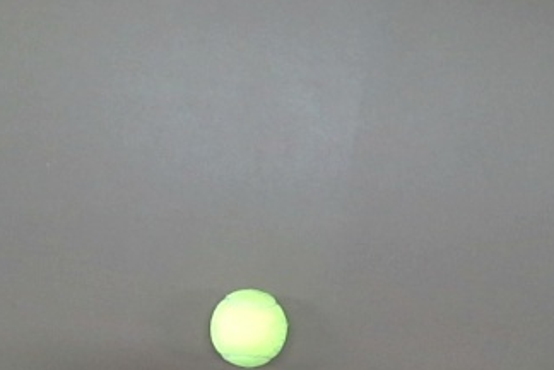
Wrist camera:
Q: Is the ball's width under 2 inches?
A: no
